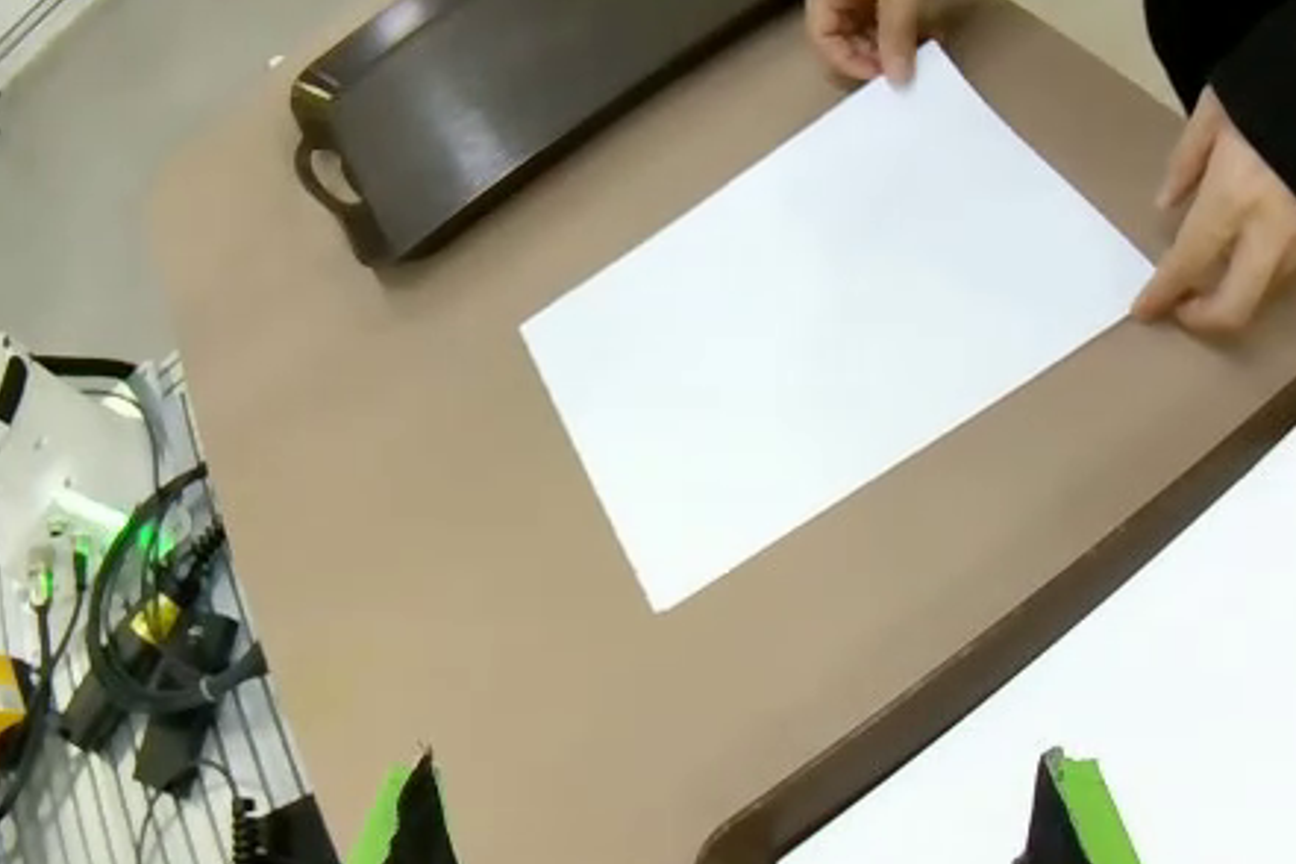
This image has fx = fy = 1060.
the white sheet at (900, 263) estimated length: 29.8 centimetres
